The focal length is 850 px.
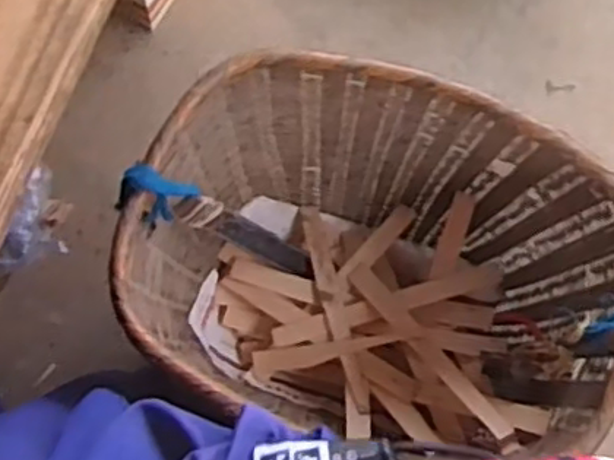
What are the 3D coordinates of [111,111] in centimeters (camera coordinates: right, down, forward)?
(-22.9, -13.9, 98.8)

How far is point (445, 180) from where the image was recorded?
0.839 m

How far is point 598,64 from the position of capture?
1.028 meters

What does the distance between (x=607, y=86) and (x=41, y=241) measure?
0.680 m

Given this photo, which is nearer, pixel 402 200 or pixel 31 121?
pixel 31 121

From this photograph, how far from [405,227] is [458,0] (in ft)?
1.066

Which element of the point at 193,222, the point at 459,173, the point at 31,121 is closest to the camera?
the point at 31,121

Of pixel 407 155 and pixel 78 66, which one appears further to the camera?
pixel 407 155

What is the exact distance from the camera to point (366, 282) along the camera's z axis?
0.862m

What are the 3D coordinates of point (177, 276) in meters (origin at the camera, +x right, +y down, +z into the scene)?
(-0.126, 0.046, 0.823)

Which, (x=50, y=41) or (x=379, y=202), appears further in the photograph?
(x=379, y=202)

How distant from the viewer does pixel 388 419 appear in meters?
0.815

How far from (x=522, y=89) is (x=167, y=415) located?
0.658m

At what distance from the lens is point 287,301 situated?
2.872 ft

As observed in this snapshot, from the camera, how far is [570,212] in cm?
75.9

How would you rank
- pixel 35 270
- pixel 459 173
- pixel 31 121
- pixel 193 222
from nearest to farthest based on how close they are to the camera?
pixel 31 121
pixel 193 222
pixel 459 173
pixel 35 270

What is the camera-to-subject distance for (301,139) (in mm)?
834

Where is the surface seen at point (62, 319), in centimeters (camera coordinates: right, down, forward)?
(-27.9, 10.2, 95.9)

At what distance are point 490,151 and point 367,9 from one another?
0.346 m

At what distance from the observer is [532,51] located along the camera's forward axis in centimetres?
102.4

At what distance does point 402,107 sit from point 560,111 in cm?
33.8

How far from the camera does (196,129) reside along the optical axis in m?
0.747

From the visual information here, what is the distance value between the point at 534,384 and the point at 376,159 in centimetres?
26.4
